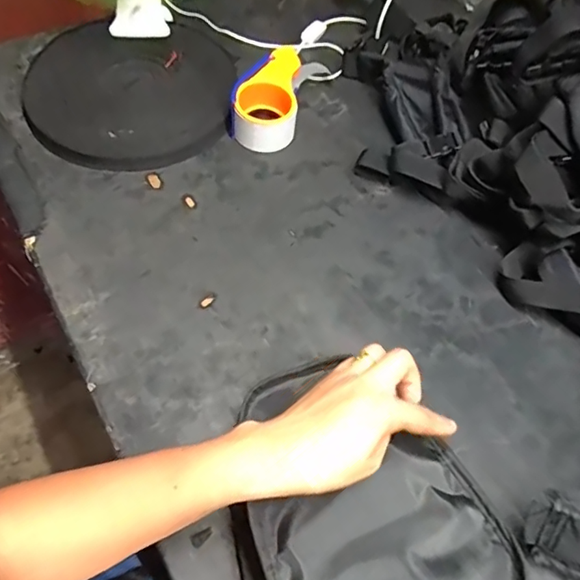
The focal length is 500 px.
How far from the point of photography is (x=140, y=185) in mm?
603

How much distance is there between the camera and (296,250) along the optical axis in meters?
0.569

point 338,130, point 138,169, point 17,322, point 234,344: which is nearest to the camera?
point 234,344

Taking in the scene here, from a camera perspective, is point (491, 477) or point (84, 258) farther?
point (84, 258)

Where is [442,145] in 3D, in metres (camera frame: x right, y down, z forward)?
(0.186, -0.176, 0.605)

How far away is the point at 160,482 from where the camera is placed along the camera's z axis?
308 mm

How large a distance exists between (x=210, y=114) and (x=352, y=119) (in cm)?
19.8

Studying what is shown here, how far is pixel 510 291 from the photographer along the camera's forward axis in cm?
54.6

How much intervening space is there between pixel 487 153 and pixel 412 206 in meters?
0.105

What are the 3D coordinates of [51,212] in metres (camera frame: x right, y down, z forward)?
(-0.276, -0.090, 0.572)

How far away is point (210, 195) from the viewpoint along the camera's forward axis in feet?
1.982

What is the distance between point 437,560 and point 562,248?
0.342 metres

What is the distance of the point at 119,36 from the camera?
2.392 feet

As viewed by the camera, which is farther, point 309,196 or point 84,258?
point 309,196

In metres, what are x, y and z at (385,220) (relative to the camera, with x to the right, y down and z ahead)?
(0.116, -0.085, 0.605)

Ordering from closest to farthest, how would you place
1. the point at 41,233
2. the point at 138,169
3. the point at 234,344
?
the point at 234,344 < the point at 41,233 < the point at 138,169

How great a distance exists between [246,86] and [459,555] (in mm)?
564

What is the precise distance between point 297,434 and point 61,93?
1.865 ft

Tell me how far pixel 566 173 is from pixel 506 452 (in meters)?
0.284

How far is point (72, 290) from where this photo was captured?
510 mm

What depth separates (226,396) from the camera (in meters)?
0.464

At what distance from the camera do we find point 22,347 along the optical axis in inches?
54.61

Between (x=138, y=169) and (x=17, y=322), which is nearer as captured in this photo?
(x=138, y=169)
